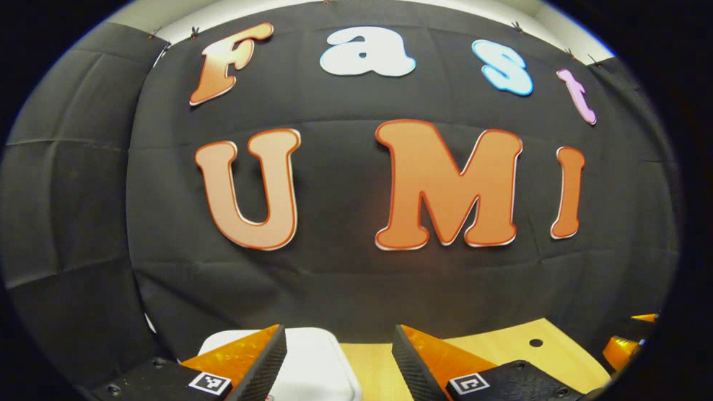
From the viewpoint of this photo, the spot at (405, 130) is 48 cm away.
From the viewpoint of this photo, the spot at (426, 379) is 7 cm away.
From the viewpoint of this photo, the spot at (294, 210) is 51 cm away.
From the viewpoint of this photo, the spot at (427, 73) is 48 cm away.
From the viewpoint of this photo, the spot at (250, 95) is 50 cm away.
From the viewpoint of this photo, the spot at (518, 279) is 52 cm away.
